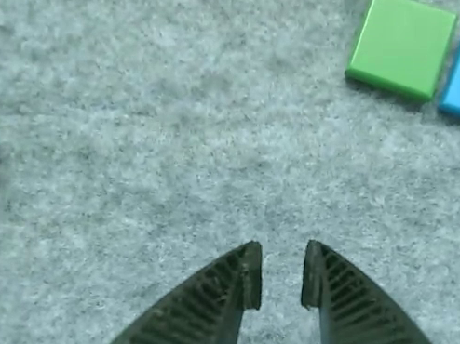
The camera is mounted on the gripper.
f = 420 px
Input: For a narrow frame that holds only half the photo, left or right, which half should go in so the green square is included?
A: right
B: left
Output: A: right
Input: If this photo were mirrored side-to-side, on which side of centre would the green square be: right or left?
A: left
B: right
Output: A: left
